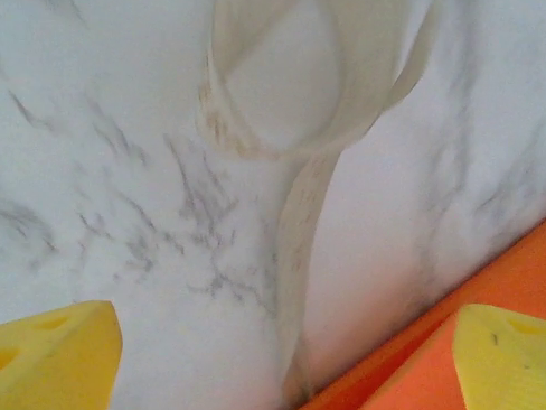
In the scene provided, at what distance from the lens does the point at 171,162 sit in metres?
0.145

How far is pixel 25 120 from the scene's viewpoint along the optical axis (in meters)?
0.121

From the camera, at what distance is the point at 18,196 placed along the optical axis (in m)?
0.130

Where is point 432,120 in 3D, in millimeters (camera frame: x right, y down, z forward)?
(69, -36, 185)

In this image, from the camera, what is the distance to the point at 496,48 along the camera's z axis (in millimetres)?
182

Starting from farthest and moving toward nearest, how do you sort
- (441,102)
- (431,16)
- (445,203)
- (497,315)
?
(445,203) → (441,102) → (431,16) → (497,315)

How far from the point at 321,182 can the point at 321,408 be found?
0.120 metres

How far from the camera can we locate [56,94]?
12.2cm

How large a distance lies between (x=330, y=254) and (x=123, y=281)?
0.289 ft

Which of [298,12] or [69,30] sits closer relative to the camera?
[69,30]

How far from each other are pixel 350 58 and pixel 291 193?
0.055m

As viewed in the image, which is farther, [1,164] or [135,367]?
[135,367]

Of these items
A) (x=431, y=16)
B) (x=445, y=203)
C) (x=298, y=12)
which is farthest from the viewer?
(x=445, y=203)

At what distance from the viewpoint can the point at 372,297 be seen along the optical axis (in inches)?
8.77

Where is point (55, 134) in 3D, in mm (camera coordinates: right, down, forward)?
(-63, -20, 126)

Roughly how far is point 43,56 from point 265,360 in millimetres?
158

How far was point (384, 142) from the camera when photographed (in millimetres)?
180

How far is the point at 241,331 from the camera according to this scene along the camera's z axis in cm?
19.4

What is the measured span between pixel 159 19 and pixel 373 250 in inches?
5.40

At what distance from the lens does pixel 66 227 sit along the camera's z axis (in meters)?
0.140

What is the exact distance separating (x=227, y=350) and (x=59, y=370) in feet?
0.420

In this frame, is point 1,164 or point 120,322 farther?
point 120,322

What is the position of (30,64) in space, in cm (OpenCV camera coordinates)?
(-6.4, -3.7, 11.6)
